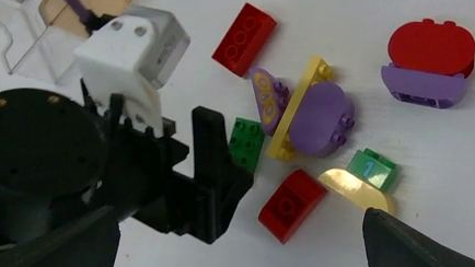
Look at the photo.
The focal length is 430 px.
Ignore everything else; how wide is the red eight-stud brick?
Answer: 1.5 inches wide.
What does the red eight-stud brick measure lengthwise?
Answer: Probably 2.5 inches.
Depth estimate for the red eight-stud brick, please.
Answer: Roughly 16.2 inches from the viewpoint.
